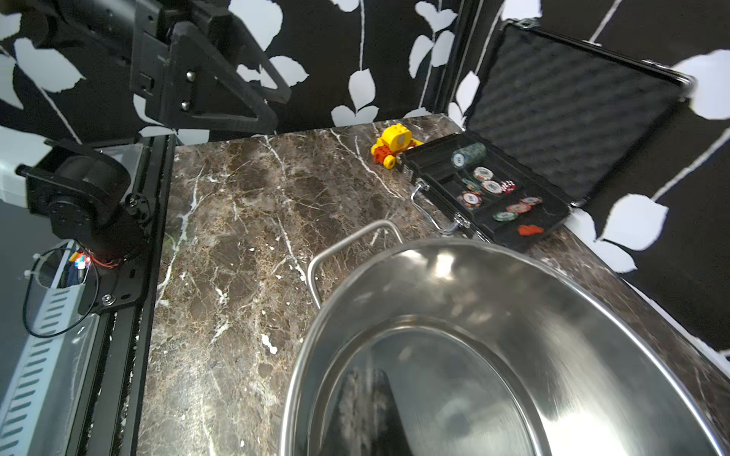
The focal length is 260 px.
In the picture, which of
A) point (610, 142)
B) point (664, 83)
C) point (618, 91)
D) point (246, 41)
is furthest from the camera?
point (610, 142)

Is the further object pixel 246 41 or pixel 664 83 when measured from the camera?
pixel 664 83

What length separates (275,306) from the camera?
0.36 metres

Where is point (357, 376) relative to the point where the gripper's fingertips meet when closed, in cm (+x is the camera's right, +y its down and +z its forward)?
(-0.6, 11.0, 21.3)

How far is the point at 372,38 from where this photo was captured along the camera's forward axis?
60.1cm

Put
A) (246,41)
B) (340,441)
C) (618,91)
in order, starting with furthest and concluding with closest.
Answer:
(618,91) → (246,41) → (340,441)

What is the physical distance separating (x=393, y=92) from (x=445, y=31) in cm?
18.0

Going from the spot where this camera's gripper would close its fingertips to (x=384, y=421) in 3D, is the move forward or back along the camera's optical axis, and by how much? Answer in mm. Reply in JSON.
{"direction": "back", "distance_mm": 26}

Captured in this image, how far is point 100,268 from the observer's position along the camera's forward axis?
36.3 centimetres

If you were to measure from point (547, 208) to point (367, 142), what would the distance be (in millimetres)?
408

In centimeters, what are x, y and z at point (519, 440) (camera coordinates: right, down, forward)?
(17.4, 21.1, 28.1)

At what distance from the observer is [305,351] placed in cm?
16.7

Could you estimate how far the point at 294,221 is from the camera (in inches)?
18.03

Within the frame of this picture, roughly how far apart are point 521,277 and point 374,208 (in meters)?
0.30

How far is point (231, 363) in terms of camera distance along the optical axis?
313mm

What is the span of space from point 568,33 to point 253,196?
0.64 m

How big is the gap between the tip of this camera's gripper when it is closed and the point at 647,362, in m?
0.23

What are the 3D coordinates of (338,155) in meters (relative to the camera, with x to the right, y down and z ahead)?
(-0.054, -0.169, 0.590)

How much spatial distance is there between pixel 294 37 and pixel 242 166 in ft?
0.92

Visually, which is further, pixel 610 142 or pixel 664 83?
pixel 610 142

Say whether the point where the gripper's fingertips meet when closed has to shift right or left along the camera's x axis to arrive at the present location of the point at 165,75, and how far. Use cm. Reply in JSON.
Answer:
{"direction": "left", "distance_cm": 13.6}

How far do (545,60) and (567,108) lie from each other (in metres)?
0.09

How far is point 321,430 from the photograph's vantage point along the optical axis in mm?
275

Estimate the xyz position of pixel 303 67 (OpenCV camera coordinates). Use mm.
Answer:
(-135, -361, 593)

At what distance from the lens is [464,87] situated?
2.305 ft

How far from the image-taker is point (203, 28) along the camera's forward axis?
208 mm

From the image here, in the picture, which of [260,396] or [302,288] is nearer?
[260,396]
